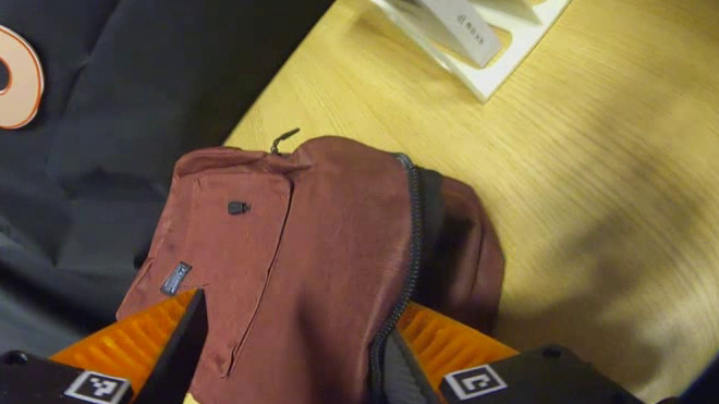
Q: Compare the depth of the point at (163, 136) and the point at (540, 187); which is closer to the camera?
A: the point at (540, 187)
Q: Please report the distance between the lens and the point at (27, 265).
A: 53.4 centimeters
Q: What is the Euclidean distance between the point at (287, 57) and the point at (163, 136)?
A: 29.5 centimeters
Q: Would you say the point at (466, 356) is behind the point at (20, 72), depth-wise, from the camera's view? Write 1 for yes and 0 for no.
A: 0
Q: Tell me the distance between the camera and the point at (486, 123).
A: 24.5 centimeters
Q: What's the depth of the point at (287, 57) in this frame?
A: 57.5 centimeters
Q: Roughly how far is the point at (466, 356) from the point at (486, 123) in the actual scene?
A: 19.7 centimeters
